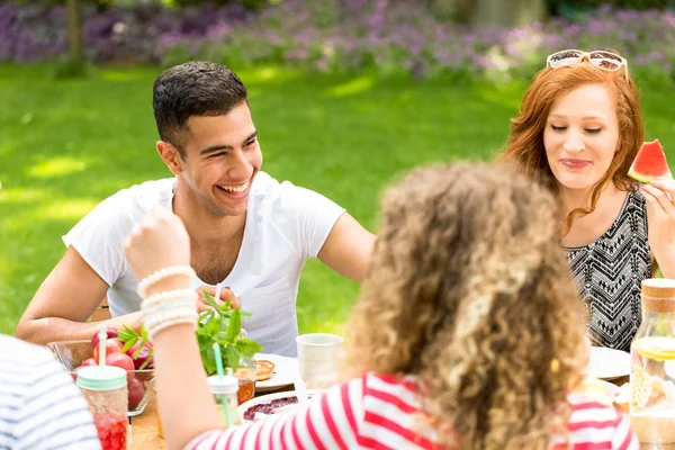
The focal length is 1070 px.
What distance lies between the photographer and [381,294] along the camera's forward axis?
1887 mm

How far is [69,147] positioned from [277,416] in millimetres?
9368

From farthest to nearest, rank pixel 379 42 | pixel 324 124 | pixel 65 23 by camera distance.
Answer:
pixel 65 23 > pixel 379 42 > pixel 324 124

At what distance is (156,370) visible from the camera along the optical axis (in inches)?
81.7

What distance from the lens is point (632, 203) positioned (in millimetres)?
4059

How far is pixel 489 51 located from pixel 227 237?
1039 centimetres

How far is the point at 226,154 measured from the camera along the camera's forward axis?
3734 millimetres

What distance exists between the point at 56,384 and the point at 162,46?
14.1 meters

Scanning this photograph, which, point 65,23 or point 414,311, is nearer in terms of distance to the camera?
point 414,311

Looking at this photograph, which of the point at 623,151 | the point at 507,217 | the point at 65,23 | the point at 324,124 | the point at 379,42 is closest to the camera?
the point at 507,217

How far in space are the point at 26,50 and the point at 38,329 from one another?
14.1 meters

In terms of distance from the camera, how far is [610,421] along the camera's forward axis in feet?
6.50

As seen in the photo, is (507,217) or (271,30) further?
(271,30)

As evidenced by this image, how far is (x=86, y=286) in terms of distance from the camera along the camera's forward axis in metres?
3.67

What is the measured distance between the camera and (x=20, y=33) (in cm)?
1695

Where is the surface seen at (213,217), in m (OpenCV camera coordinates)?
(-0.45, -0.03, 3.85)

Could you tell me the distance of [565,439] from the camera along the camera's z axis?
1.91 metres

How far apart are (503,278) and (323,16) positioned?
47.0 feet

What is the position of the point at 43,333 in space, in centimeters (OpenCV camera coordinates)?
(-95, 35, 346)

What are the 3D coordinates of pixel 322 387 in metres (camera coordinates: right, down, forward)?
(-0.04, 0.45, 2.95)

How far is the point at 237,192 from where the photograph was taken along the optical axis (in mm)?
3770

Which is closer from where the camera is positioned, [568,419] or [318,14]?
[568,419]

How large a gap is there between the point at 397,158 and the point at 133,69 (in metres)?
6.53
